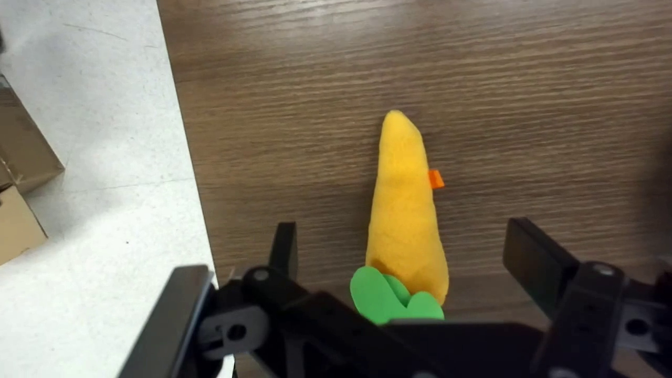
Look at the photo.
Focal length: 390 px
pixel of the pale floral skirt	Pale floral skirt not visible
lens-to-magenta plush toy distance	Not in view
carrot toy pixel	(404, 210)
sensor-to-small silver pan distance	Small silver pan not found
